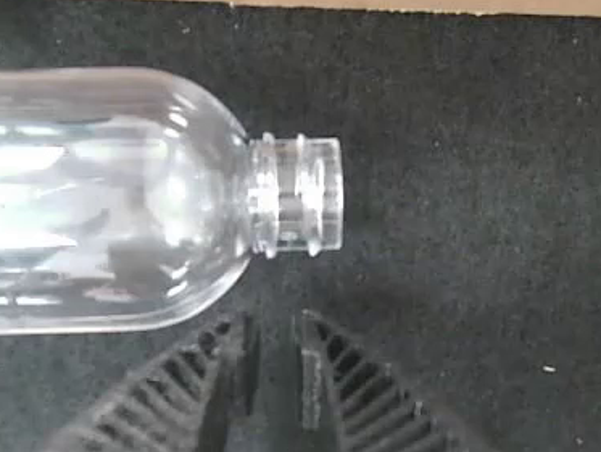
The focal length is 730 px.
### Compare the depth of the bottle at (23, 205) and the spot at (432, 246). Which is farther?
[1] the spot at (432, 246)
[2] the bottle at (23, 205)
1

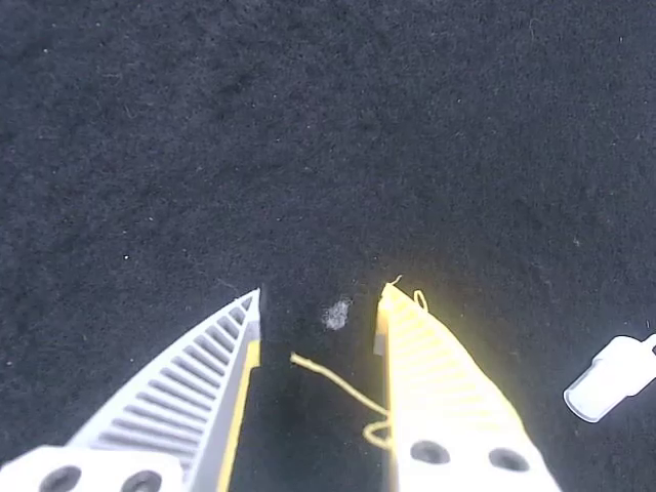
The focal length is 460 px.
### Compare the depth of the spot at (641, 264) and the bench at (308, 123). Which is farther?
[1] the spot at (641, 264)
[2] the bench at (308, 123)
1

